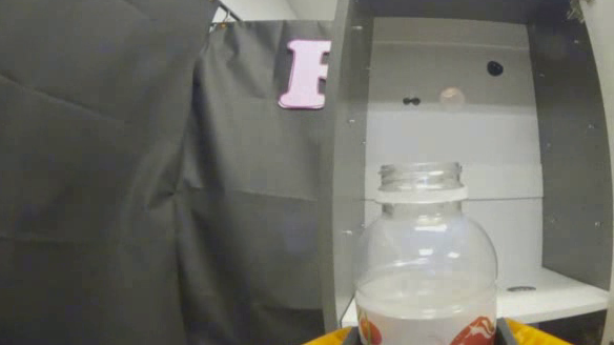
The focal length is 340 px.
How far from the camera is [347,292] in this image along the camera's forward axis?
0.41 m

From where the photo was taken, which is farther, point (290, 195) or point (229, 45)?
point (229, 45)

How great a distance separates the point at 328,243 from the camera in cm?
37.3

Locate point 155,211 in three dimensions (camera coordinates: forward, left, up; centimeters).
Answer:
(101.1, 50.4, -14.7)

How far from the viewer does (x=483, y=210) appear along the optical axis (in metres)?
0.60

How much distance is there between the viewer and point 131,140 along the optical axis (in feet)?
3.20

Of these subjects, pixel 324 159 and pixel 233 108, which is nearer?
pixel 324 159

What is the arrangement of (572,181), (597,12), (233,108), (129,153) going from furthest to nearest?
(233,108) → (129,153) → (572,181) → (597,12)

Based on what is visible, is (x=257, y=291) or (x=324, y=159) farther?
(x=257, y=291)

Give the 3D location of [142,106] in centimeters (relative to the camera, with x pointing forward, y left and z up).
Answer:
(102.0, 57.2, 22.4)

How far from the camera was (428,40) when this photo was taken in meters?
0.68

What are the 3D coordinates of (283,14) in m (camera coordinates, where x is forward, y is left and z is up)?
(3.023, 0.341, 1.739)

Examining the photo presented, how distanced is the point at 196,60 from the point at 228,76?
18.2cm

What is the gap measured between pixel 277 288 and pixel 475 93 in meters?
0.84

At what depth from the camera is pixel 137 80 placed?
0.99 metres

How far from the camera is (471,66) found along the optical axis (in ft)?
2.13

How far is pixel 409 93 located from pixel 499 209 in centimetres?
34.3

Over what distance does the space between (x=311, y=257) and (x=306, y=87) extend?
70.9 centimetres

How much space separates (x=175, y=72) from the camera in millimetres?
1168

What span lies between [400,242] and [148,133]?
1108mm

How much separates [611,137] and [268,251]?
95.9 cm

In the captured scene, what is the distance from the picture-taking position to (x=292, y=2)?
3.11 m

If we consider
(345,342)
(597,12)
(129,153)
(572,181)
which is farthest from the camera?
(129,153)
